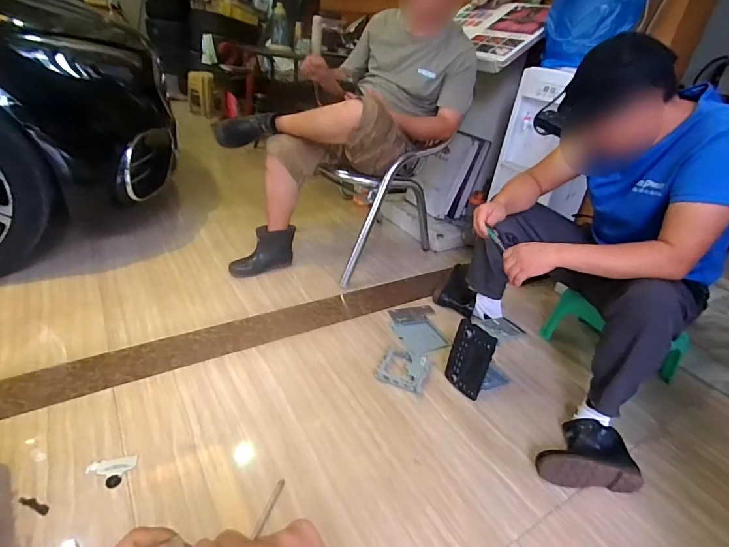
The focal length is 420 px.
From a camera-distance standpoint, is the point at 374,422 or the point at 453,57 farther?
the point at 453,57

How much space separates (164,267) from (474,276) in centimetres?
116.1

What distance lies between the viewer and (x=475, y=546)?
2.749 feet

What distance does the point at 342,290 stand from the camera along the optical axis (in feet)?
5.399

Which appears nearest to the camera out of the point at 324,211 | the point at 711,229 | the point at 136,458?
the point at 711,229

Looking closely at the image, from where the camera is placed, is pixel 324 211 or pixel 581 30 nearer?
pixel 581 30

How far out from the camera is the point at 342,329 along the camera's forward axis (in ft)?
4.498

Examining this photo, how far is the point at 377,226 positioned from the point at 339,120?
2.775 ft

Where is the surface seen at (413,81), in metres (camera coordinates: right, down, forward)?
(0.179, -0.704, 1.521)

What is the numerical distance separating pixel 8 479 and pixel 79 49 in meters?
1.374

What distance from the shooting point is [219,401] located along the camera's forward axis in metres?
1.082

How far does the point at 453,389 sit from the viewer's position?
3.930 feet

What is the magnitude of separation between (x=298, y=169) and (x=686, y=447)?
1432mm

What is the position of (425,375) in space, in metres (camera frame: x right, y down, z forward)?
(0.180, 0.301, 1.234)

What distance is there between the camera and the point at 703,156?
0.815m

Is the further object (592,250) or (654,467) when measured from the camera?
(654,467)

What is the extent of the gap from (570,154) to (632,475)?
31.05 inches

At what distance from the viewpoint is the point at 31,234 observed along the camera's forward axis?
144.4cm

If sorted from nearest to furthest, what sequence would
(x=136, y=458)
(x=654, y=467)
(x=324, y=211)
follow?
(x=136, y=458), (x=654, y=467), (x=324, y=211)

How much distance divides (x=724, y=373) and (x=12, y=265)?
2368 mm

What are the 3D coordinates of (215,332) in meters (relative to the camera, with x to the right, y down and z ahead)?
(-0.467, 0.185, 1.305)

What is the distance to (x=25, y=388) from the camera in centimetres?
107.1

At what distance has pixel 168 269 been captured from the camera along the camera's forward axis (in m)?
1.577
